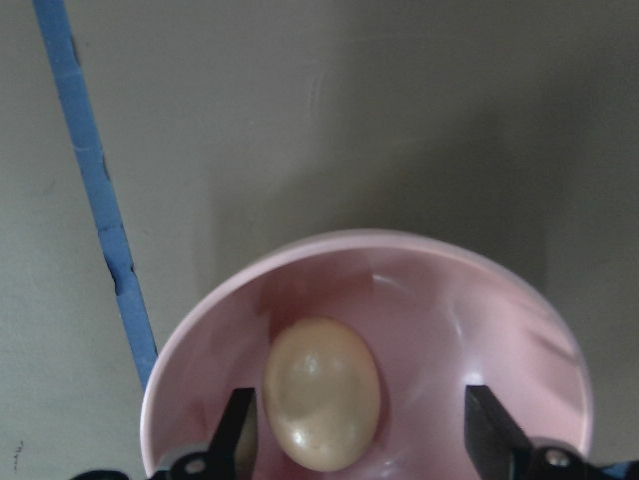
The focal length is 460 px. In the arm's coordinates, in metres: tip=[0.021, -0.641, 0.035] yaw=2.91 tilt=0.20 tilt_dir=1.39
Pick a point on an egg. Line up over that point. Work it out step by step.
Egg: pixel (320, 389)
Going straight down, the gripper lands at: (357, 407)
Offset right in the image ≈ -0.013 m
Offset up in the image ≈ 0.008 m
Image right, in the arm's axes = (cos(yaw), sin(yaw)) = (cos(2.91), sin(2.91)) = (-0.973, 0.230)
Image up, in the arm's axes = (-sin(yaw), cos(yaw)) = (-0.230, -0.973)
Move = offset right * image right + offset up * image up = -0.013 * (-0.973, 0.230) + 0.008 * (-0.230, -0.973) = (0.011, -0.011) m
Target = tip + move = (0.021, -0.641) + (0.011, -0.011) = (0.032, -0.652) m
Length of the move = sqrt(0.011^2 + (-0.011)^2) = 0.016 m
Lined up before the move (within 0.02 m)? 0.016 < 0.02, so yes
